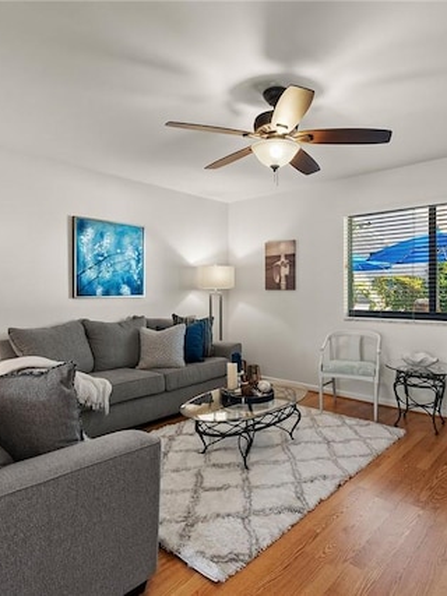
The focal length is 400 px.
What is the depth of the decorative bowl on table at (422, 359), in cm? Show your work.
Edge pixels: (401, 359), (439, 359)
Physical size ≈ 33.6 cm
Size in pixels = 439 - 401 = 38 px
Distance = focal length · physical size / size in pixels = 400 · 33.6 / 38 = 353.7 cm
